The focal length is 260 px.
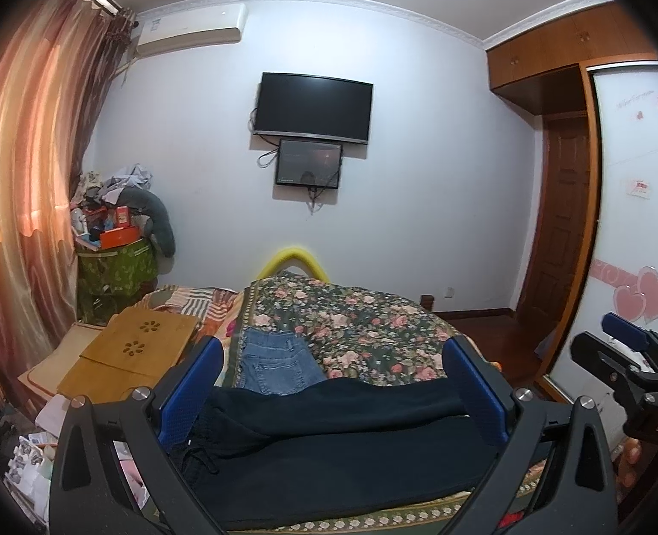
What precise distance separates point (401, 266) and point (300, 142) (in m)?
1.103

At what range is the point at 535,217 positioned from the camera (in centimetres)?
184.9

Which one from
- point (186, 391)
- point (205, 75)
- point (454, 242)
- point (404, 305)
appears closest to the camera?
point (186, 391)

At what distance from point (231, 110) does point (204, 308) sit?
121.6 cm

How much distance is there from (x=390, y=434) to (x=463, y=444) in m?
0.137

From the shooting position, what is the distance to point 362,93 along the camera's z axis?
1.382m

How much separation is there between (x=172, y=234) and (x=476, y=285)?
2401 mm

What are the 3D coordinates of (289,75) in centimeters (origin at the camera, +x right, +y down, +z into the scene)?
(-24.5, -117.6, 128.9)

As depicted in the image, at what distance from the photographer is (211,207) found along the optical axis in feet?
5.040

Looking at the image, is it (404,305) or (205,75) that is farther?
(205,75)

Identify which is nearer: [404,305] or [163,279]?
[404,305]

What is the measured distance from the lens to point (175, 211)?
149.7 cm

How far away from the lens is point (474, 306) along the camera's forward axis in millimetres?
2121

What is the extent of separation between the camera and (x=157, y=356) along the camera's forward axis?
60.4 centimetres

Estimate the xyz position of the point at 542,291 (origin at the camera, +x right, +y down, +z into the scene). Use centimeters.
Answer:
(187.9, 22.3, 174.5)

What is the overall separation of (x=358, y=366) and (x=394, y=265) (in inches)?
53.06

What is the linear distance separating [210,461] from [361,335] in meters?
0.573

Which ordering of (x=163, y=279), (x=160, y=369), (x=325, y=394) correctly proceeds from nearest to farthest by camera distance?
(x=325, y=394)
(x=160, y=369)
(x=163, y=279)

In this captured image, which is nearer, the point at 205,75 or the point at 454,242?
the point at 205,75

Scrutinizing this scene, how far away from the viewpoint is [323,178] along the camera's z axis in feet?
5.004

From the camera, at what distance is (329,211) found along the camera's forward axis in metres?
1.663

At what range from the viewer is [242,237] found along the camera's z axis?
5.336 feet

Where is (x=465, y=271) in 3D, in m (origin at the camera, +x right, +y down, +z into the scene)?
(1.136, 0.035, 1.980)
